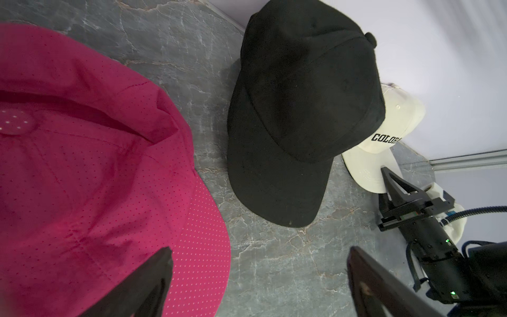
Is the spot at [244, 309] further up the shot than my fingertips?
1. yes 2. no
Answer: 2
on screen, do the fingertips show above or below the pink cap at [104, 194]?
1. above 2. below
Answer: 2
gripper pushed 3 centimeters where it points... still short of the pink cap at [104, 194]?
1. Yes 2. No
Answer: 1
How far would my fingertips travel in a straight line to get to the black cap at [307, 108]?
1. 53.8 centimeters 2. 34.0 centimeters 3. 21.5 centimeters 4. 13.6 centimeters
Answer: 4
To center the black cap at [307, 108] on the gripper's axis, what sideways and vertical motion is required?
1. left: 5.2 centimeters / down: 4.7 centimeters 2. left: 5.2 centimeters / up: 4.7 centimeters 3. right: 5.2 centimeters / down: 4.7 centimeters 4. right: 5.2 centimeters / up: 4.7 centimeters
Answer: 4
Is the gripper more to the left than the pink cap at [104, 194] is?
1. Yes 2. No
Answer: 2
